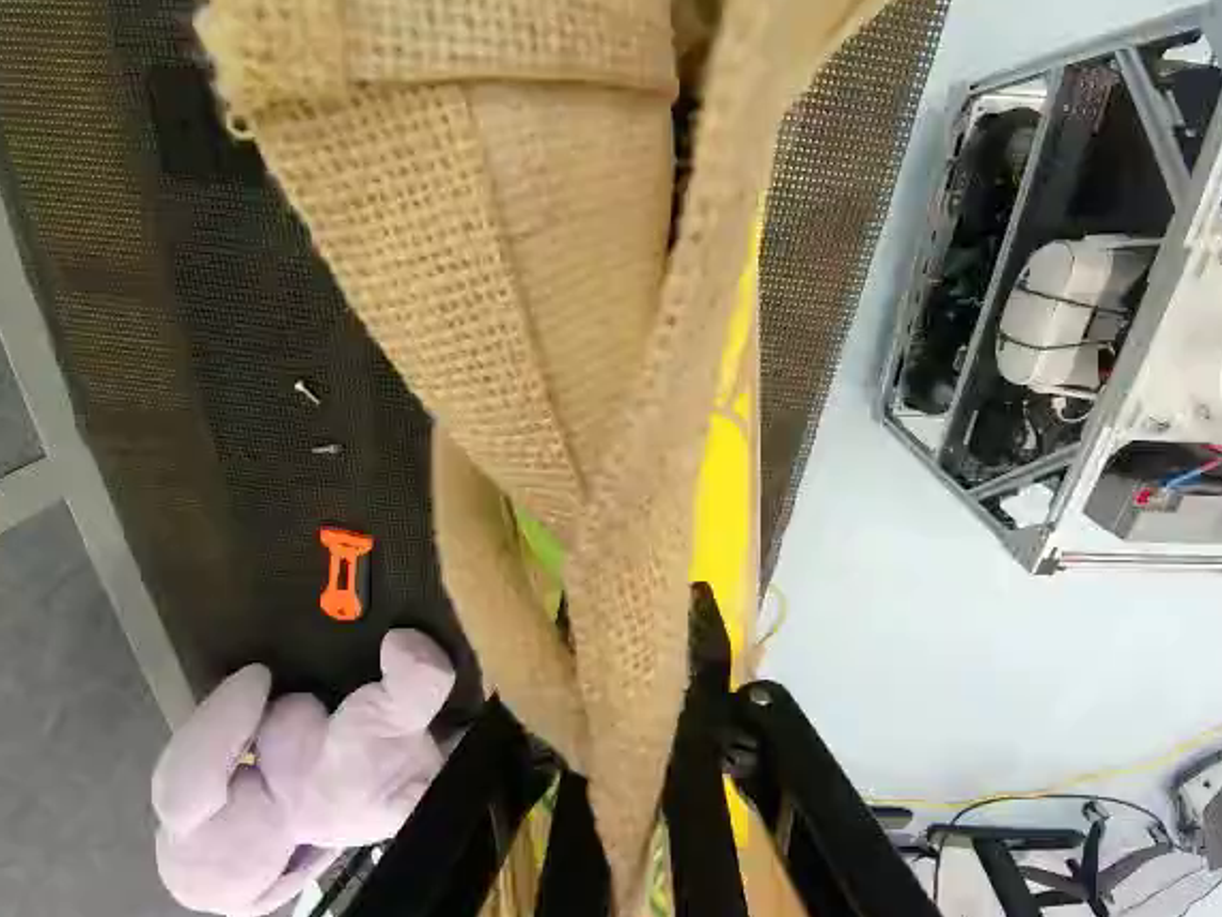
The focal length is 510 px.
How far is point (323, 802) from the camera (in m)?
0.463
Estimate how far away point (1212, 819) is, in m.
1.569
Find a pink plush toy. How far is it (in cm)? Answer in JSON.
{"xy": [265, 787], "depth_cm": 47.2}
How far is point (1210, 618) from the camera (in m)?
1.329
